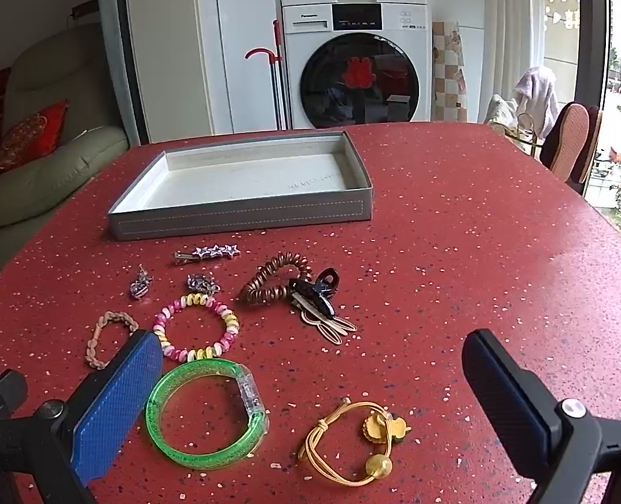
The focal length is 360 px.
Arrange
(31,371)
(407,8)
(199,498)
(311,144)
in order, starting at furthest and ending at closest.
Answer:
(407,8) > (311,144) > (31,371) > (199,498)

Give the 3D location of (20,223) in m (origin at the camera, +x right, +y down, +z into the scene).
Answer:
(-1.039, -0.085, 0.961)

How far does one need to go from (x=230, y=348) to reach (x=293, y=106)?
1329mm

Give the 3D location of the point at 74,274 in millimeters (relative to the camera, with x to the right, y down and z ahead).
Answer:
(-255, 28, 325)

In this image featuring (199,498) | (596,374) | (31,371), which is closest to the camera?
(199,498)

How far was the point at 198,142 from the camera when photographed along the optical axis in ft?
2.16

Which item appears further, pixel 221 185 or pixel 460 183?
pixel 221 185

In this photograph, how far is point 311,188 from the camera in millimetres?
428

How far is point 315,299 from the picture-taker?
261 millimetres

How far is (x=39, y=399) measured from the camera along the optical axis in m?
0.19

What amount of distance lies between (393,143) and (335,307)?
0.39m

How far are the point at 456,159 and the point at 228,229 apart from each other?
1.162 ft

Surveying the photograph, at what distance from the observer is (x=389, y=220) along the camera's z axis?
1.202 feet

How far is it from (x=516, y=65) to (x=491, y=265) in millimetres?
1151

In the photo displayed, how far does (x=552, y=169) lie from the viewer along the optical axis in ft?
2.63

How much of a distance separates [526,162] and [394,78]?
3.318 ft

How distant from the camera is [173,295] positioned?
29.2cm

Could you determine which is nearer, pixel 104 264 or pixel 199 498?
pixel 199 498

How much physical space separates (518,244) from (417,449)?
236mm

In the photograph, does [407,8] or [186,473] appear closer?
[186,473]

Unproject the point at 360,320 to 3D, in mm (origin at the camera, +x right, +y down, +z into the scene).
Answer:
(37, 50, 256)

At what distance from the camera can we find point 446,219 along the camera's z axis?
0.36 meters

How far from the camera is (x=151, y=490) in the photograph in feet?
0.50
